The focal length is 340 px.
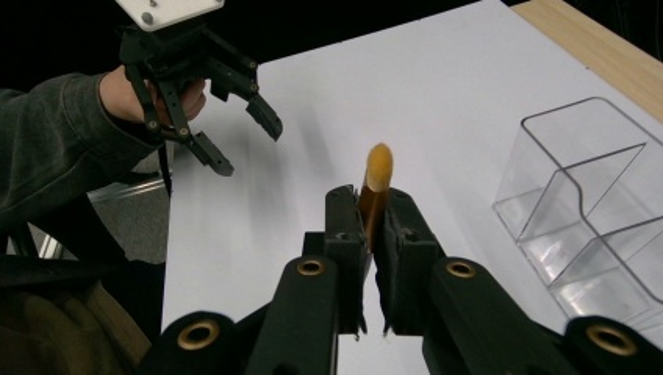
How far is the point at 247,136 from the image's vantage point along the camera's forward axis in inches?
16.67

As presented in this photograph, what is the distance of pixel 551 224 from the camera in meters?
0.228

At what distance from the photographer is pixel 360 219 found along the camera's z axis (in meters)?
0.089

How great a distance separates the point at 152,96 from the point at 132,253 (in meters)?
1.072

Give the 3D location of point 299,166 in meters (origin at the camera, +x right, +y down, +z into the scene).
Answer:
(-0.035, -0.023, 0.380)

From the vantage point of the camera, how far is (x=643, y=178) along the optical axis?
21.6 centimetres

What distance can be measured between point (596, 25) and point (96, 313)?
29.67 inches

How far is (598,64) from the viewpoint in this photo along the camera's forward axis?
0.426 metres

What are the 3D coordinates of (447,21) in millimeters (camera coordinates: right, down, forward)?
(173, -246, 499)

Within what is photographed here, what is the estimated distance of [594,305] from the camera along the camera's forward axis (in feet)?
0.692

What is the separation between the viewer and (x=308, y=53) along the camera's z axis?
1.667ft

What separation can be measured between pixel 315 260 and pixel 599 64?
0.520m

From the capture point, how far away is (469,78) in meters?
0.417

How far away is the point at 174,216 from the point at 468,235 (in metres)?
0.298

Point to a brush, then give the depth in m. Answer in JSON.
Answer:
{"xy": [376, 183], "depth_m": 0.085}

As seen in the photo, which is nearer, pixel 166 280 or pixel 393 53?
pixel 166 280

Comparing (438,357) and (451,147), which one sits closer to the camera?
(438,357)

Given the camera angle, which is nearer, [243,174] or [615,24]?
[243,174]
